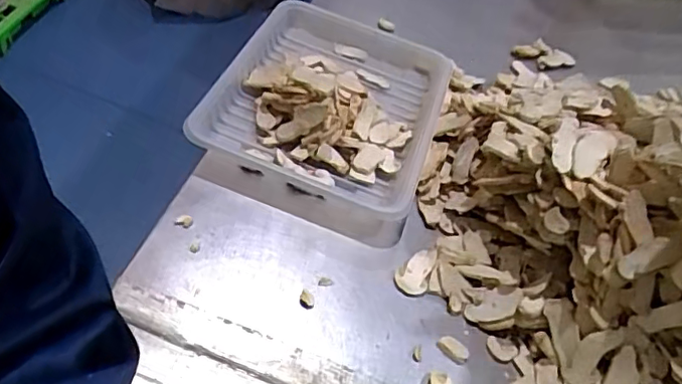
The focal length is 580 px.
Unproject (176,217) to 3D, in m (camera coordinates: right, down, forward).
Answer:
(-0.133, 0.021, 0.460)

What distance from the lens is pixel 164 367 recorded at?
0.380 meters

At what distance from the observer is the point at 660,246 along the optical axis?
41.3cm

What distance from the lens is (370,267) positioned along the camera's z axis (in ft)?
1.566

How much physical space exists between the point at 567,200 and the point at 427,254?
118 mm

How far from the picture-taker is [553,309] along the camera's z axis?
1.457ft

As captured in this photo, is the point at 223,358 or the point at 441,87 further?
the point at 441,87

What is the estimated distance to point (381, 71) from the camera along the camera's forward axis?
2.117ft

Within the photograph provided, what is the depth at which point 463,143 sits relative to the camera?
0.556m

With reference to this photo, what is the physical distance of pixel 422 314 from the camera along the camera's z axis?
0.460m

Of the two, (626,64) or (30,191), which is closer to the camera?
(30,191)

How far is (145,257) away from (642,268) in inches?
13.93

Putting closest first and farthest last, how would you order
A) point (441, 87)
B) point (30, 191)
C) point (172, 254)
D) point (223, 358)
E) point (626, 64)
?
point (30, 191), point (223, 358), point (172, 254), point (441, 87), point (626, 64)

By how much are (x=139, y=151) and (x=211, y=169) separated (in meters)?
1.288

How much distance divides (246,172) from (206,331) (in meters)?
0.153

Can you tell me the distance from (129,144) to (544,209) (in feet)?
4.797

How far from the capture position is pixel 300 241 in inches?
18.83

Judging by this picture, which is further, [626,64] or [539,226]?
[626,64]

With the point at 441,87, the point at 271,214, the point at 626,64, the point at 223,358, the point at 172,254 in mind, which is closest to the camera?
the point at 223,358

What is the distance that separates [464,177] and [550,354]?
177 mm

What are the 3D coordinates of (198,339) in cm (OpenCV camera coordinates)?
(-10.0, 10.4, 40.2)

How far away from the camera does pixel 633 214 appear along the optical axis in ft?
1.363

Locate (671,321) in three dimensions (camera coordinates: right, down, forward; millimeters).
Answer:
(226, 89, 413)
